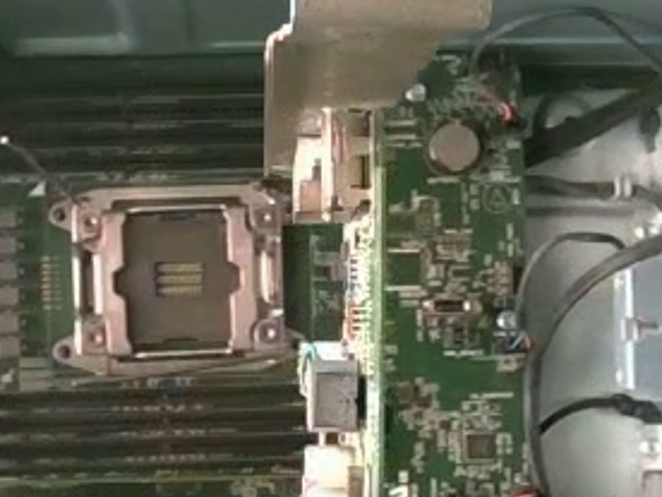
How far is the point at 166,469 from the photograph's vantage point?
0.371 m

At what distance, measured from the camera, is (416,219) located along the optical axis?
39.7 centimetres

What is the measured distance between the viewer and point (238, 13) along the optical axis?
360 mm

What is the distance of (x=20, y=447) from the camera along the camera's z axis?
0.366m

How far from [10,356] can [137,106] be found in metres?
0.113

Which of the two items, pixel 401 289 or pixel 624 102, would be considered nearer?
pixel 401 289

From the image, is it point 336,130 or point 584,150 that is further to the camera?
point 584,150

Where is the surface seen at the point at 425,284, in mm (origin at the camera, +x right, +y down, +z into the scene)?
(39, 15, 394)

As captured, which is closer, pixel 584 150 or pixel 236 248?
pixel 236 248

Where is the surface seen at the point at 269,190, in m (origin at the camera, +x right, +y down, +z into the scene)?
(-0.025, -0.022, 0.388)

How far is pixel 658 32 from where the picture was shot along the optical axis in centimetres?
39.8

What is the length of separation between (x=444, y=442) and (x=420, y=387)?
25mm

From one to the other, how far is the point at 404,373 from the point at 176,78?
0.152 meters

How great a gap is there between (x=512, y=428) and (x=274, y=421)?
0.099 meters

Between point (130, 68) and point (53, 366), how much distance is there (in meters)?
0.125

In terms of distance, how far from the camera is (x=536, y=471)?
38.2 cm

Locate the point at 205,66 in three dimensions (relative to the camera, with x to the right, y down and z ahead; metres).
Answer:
(-0.051, -0.073, 0.395)

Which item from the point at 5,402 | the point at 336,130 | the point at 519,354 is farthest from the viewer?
the point at 519,354

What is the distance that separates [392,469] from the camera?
383mm

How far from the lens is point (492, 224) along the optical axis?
399 mm

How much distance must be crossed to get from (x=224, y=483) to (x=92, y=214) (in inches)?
4.74

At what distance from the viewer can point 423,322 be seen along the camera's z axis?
391 millimetres

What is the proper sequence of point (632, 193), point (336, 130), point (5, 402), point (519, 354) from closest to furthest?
point (336, 130) → point (5, 402) → point (519, 354) → point (632, 193)
